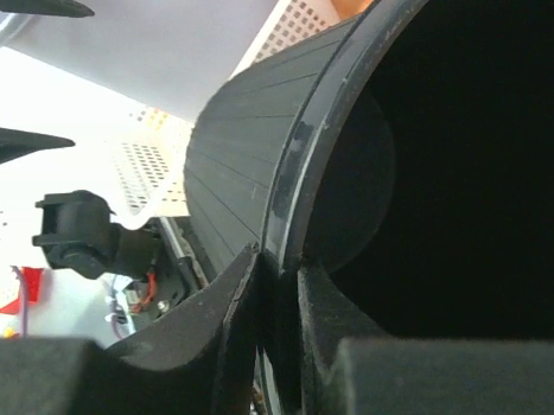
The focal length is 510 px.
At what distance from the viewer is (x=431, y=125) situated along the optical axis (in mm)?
242

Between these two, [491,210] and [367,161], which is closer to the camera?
[491,210]

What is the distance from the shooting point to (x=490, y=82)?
0.21 metres

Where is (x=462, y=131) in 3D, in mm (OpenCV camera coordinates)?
(87, -36, 233)

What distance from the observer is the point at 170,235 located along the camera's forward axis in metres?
0.67

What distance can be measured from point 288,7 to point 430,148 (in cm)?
27.2

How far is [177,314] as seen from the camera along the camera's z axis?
9.3cm

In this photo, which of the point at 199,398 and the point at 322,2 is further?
the point at 322,2

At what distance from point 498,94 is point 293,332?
15.2 centimetres

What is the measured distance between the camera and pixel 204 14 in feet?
1.53

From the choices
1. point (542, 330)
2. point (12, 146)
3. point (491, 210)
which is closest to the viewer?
point (542, 330)

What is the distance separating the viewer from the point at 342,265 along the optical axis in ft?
0.85

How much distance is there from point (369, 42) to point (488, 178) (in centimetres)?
14.4

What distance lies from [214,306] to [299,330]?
0.03 meters

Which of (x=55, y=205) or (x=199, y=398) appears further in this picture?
(x=55, y=205)

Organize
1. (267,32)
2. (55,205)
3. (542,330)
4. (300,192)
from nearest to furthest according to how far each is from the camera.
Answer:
(300,192)
(542,330)
(267,32)
(55,205)

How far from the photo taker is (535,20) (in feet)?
0.58

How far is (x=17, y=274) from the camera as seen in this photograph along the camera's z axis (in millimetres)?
917

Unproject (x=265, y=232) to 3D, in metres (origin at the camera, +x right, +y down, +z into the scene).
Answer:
(-0.003, 0.006, 0.129)

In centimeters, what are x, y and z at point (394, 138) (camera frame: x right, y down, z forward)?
(6.0, -3.5, 25.6)

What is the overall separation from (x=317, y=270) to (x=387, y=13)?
0.06m

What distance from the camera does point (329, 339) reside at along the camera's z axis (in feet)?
0.26

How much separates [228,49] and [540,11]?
0.36 meters
